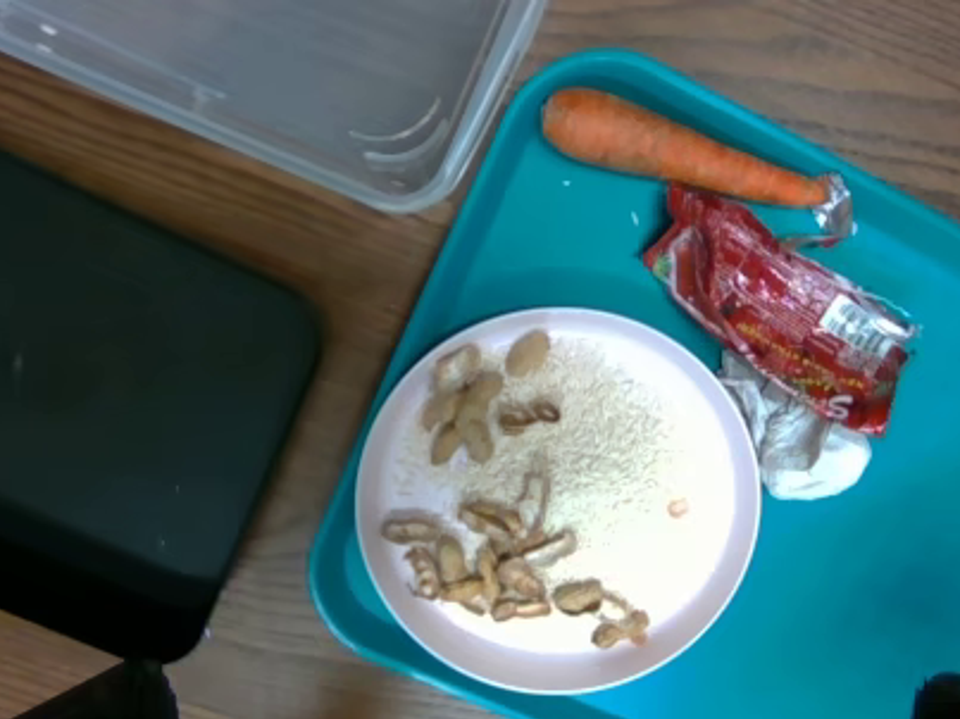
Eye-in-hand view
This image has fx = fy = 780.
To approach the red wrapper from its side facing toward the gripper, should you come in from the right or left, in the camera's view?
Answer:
Left
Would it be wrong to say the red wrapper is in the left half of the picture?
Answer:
Yes
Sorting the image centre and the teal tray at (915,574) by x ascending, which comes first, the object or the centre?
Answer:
The centre
